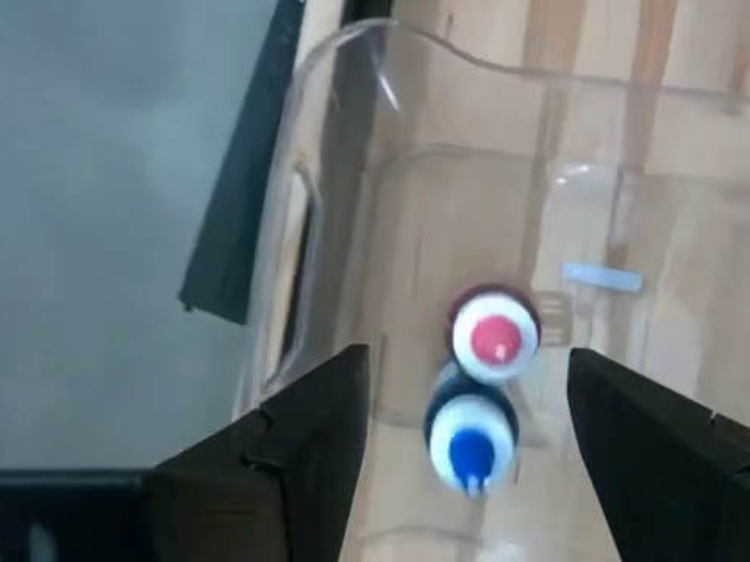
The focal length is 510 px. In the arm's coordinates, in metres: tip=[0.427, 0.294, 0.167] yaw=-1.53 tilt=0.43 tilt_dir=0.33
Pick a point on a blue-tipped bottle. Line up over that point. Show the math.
Blue-tipped bottle: pixel (467, 437)
Where the gripper would land: (487, 354)
Gap right in the image ~ -0.007 m
Gap up in the image ~ -0.026 m
Image right, in the arm's axes = (cos(yaw), sin(yaw)) = (cos(-1.53), sin(-1.53)) = (0.041, -0.999)
Image up, in the arm's axes = (-sin(yaw), cos(yaw)) = (0.999, 0.041)
Move = gap right * image right + gap up * image up = -0.007 * (0.041, -0.999) + (-0.026) * (0.999, 0.041) = (-0.026, 0.006) m
Target = tip + move = (0.427, 0.294) + (-0.026, 0.006) = (0.401, 0.300) m
Length of the move = sqrt((-0.026)**2 + 0.006**2) = 0.027 m
Lined up before moving (within 0.02 m)? 0.027 >= 0.02, so no
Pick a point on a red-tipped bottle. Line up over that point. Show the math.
Red-tipped bottle: pixel (494, 337)
Where the gripper would land: (487, 354)
Gap right in the image ~ 0.002 m
Gap up in the image ~ 0.005 m
Image right, in the arm's axes = (cos(yaw), sin(yaw)) = (cos(-1.53), sin(-1.53)) = (0.041, -0.999)
Image up, in the arm's axes = (-sin(yaw), cos(yaw)) = (0.999, 0.041)
Move = gap right * image right + gap up * image up = 0.002 * (0.041, -0.999) + 0.005 * (0.999, 0.041) = (0.005, -0.002) m
Target = tip + move = (0.427, 0.294) + (0.005, -0.002) = (0.432, 0.292) m
Length of the move = sqrt(0.005**2 + (-0.002)**2) = 0.005 m
Lined up before moving (within 0.02 m)? 0.005 < 0.02, so yes
